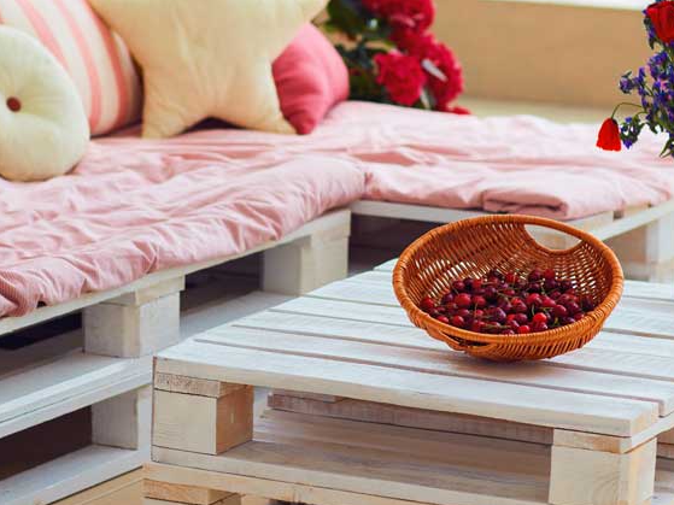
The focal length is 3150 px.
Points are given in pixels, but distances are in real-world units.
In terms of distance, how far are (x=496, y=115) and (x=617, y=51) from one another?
498mm

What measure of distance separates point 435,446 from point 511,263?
34cm

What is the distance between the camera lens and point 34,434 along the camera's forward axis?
17.2 ft

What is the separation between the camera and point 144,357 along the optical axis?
498cm

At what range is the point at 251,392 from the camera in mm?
4318

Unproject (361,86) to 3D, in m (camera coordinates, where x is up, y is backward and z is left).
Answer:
(0.39, -7.32, -0.06)

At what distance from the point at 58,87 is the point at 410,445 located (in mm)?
1923

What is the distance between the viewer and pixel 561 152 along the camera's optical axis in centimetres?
637

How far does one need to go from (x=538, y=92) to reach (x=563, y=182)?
401 centimetres

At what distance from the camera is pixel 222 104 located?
663 cm

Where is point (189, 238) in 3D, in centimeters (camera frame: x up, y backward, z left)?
(2, -514, 24)

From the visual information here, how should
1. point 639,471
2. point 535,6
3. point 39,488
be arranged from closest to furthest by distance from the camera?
1. point 639,471
2. point 39,488
3. point 535,6

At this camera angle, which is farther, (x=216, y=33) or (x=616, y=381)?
(x=216, y=33)

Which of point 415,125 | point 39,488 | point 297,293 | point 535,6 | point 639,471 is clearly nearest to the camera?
point 639,471

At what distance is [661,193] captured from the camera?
6.04 meters

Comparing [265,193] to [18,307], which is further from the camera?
[265,193]

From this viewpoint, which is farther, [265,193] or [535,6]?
[535,6]

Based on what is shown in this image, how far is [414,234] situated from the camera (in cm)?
642

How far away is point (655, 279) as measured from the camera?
6157 millimetres

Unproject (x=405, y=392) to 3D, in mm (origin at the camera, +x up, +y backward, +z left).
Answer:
(-176, -3986, -87)

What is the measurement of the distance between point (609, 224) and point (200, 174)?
0.77 m

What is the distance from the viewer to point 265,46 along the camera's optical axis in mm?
6638

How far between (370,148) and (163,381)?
2227 millimetres
